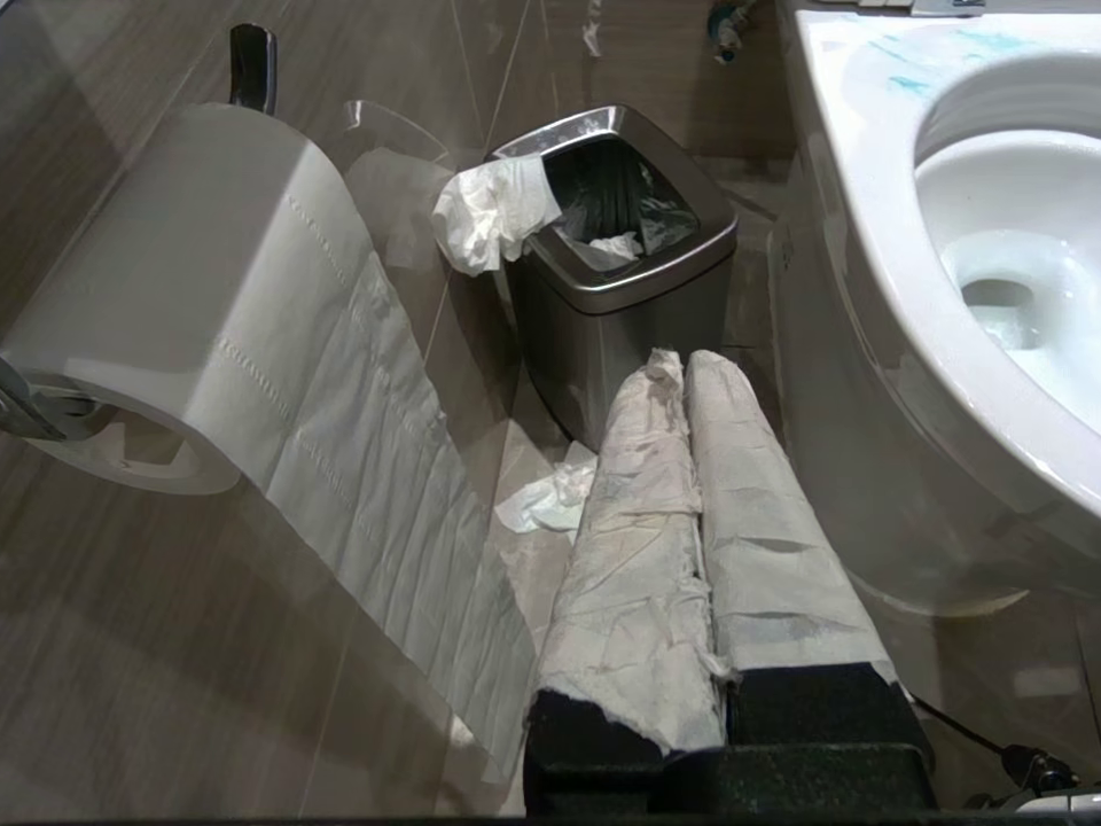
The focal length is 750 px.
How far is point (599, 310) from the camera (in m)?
0.647
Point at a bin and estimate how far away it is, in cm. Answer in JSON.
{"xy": [601, 305], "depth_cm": 64.1}
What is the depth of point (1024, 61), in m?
0.571
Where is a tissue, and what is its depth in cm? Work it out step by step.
Pixel: (494, 204)
Edges: (436, 237), (552, 193)
Size in pixels = √((552 - 436)² + (237 - 193)²) = 124 px
True size ≈ 10.6 cm
Distance from the camera = focal length · true size / size in pixels = 750 · 10.6 / 124 = 64.1 cm
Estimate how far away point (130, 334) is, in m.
0.183
